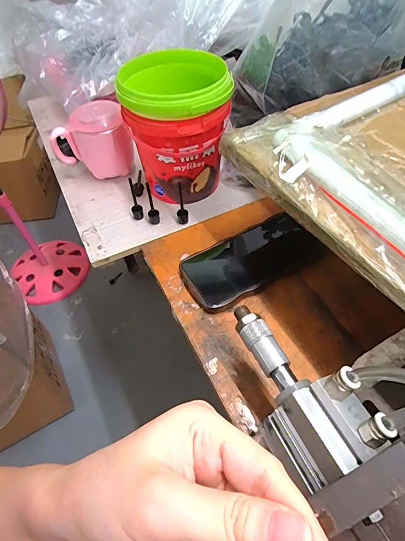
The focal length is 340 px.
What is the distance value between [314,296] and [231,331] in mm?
101

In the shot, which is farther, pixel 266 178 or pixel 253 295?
pixel 253 295

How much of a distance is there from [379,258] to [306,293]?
14.9 cm

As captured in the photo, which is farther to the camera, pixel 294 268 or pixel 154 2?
pixel 154 2

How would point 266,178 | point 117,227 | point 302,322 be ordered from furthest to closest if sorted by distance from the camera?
point 117,227
point 302,322
point 266,178

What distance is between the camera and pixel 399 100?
35.2 centimetres

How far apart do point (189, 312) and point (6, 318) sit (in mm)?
518

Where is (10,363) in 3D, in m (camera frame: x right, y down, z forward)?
(-0.391, 0.189, 0.698)

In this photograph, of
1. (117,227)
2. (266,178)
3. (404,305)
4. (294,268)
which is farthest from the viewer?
(117,227)

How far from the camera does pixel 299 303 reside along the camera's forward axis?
0.370 metres

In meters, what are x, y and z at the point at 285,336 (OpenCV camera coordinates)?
(0.085, 0.067, 0.348)

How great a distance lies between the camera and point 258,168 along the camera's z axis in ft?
1.026

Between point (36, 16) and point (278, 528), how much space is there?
35.75 inches

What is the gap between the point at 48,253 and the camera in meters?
1.378

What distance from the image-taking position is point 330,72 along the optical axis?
0.397 m

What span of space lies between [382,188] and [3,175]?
1.399m

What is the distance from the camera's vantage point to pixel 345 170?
10.79 inches

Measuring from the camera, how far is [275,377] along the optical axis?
0.840 ft

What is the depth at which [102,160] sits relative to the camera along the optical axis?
19.59 inches

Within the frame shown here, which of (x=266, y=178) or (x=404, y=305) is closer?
(x=404, y=305)

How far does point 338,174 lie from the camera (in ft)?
0.893

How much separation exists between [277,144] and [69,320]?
1094mm

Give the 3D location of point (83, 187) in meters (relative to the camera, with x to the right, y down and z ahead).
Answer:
(-0.179, -0.124, 0.515)
